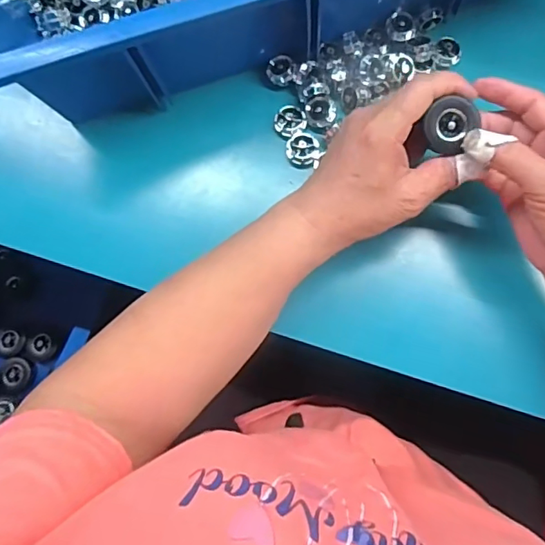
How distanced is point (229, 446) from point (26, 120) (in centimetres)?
31.0

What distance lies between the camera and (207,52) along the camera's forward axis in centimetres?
39.5

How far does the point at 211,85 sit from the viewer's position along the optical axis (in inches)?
16.56

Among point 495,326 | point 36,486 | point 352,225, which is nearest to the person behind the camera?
point 36,486

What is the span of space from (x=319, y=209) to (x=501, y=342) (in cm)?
17.4

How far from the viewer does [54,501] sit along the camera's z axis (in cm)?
27.2

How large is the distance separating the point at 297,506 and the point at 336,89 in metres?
0.291

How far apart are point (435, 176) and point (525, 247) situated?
0.254 feet

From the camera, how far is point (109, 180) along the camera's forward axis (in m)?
0.464

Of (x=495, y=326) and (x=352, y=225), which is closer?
(x=352, y=225)

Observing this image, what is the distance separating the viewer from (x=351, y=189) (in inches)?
12.43

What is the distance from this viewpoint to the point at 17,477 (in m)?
0.280

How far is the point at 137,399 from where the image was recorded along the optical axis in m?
0.343

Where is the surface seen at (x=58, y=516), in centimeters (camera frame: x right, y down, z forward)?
(-9.3, 10.3, 26.4)

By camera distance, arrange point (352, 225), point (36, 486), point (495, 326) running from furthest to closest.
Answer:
point (495, 326)
point (352, 225)
point (36, 486)

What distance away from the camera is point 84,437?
1.029 ft

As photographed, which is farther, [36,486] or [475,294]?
[475,294]

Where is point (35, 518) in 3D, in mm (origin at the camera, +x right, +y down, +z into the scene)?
(-101, 102, 260)

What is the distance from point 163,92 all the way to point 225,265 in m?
0.165

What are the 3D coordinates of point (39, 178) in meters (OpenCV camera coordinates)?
(-0.188, -0.083, 0.435)

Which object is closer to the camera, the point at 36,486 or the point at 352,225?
the point at 36,486

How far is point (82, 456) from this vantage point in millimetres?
305

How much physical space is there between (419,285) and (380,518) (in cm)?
18.1
